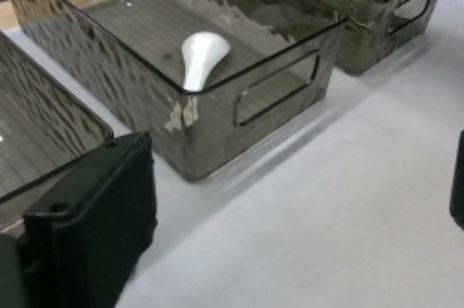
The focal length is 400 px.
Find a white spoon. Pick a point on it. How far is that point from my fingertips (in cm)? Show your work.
Where the fingertips would meet: pixel (307, 151), depth ~ 11.4 cm
White spoon: pixel (200, 59), depth ~ 33.5 cm
Ahead = object depth - fingertip depth = 33.5 - 11.4 = 22.1 cm
Right of the fingertips ~ -7.1 cm
Down from the fingertips ~ -6.2 cm
Distance = sqrt(ahead**2 + right**2 + down**2) = sqrt(22.1**2 + (-7.1)**2 + (-6.2)**2) = 24.0 cm
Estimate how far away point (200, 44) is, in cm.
34.4
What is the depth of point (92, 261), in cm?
6.7
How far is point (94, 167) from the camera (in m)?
0.078
